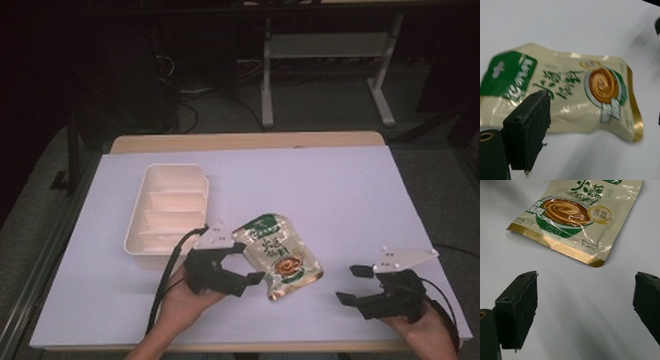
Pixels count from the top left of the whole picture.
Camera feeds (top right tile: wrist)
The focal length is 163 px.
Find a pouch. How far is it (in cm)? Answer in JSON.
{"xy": [556, 99], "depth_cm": 18.5}
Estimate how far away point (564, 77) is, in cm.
20.9
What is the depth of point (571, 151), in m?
0.165
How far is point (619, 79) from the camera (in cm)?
21.1
